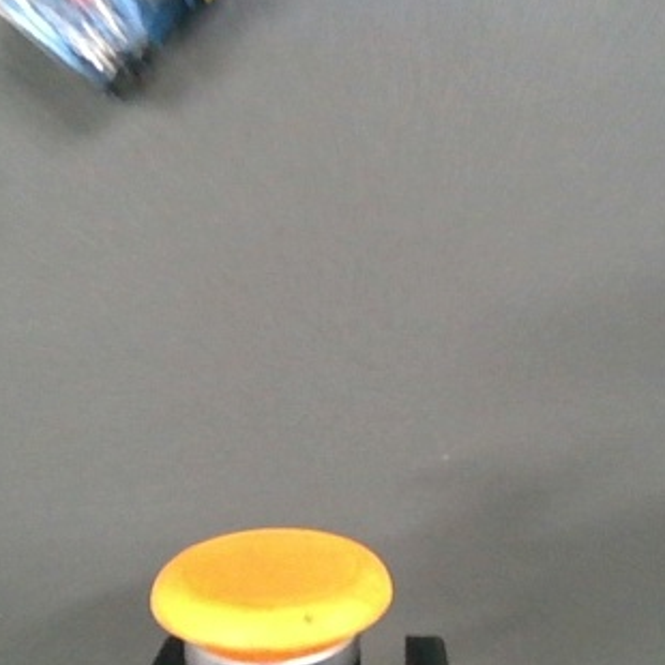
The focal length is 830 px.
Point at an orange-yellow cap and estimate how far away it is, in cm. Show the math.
Position in the image: (264, 593)
Edge pixels: (153, 595), (391, 595)
Span in the image = 391 − 153 = 238 px
Actual span ≈ 3.9 cm
Distance from the camera = focal length × actual span ÷ span in the image = 830 × 3.9 ÷ 238 = 13.6 cm
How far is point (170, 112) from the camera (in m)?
0.22
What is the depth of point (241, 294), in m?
0.23
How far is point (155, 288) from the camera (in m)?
0.23
